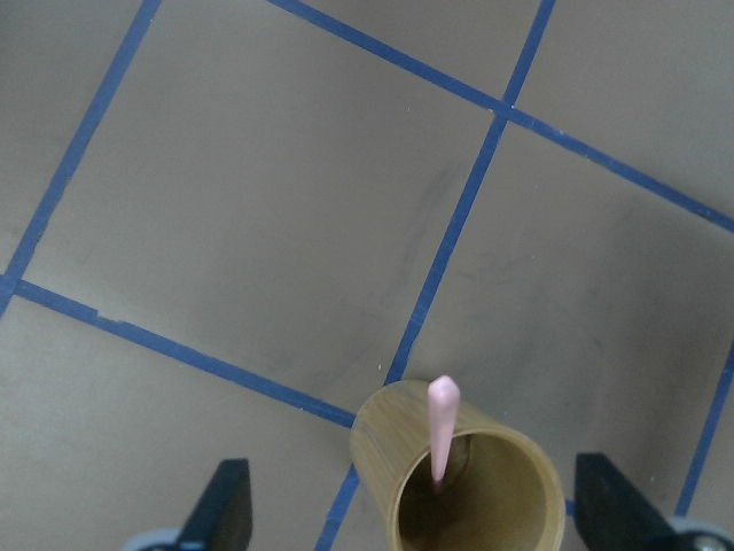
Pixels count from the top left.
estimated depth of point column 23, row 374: 31.8 cm.
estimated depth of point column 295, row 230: 34.7 cm.
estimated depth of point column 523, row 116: 37.5 cm.
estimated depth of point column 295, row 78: 35.1 cm.
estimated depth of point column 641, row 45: 39.1 cm.
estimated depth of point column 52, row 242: 32.4 cm.
